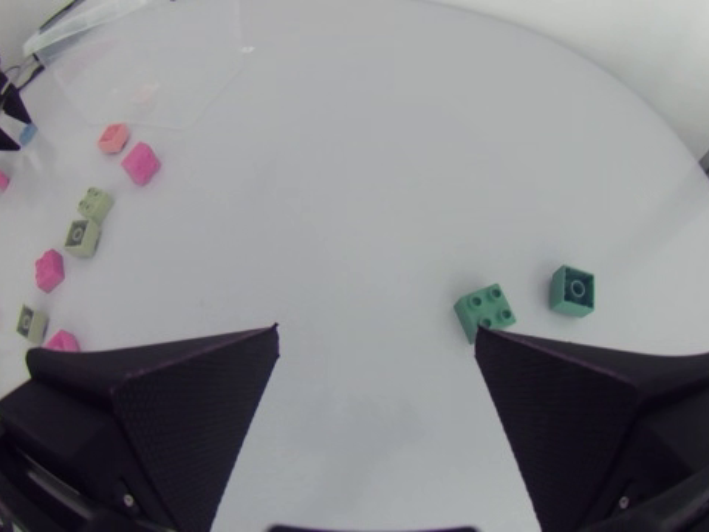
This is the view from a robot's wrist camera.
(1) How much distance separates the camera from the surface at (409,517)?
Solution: 0.17 metres
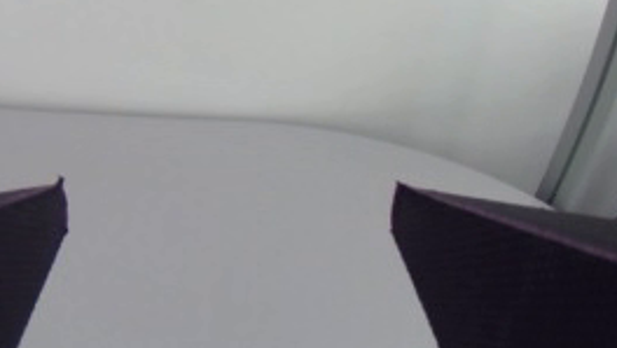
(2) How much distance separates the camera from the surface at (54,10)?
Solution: 0.61 metres
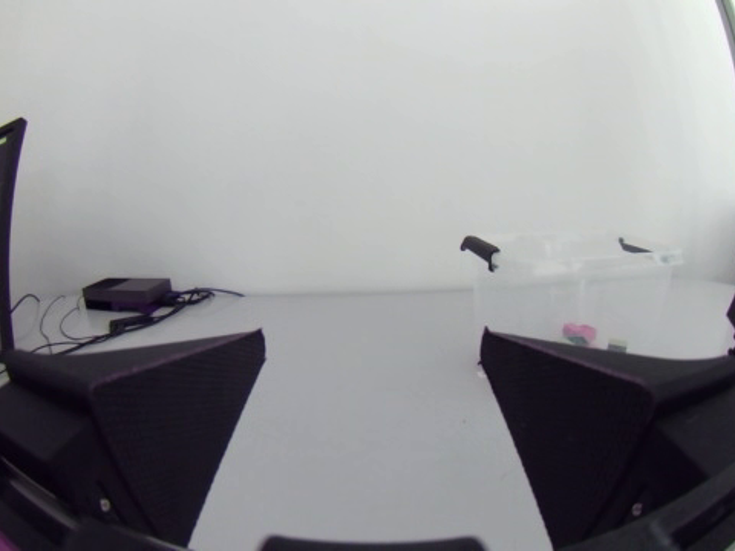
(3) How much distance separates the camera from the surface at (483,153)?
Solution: 0.73 metres
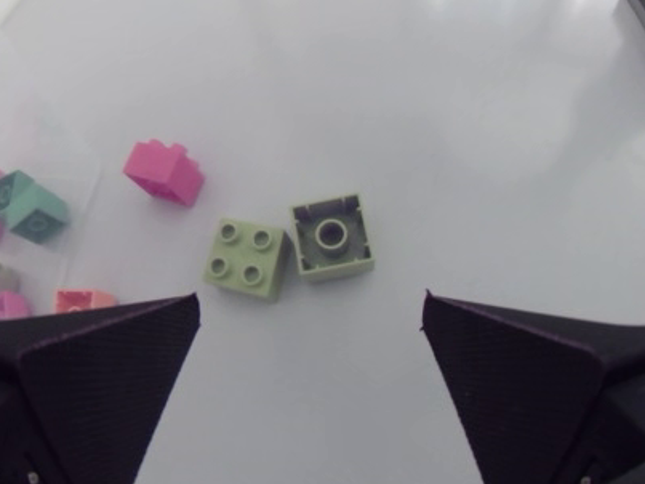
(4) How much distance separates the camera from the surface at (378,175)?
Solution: 0.18 metres
